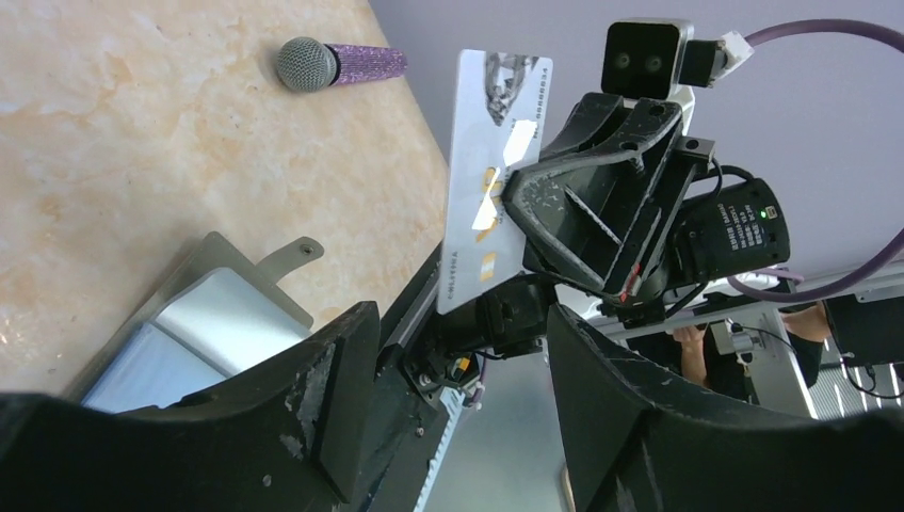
Q: If you want to line up with the card at pixel (503, 79), is it a left or a right move?
Options: left | right
A: right
Q: Distance the end effector must still advance to come level with the card at pixel (503, 79)?
Options: 0.120 m | 0.055 m
A: 0.055 m
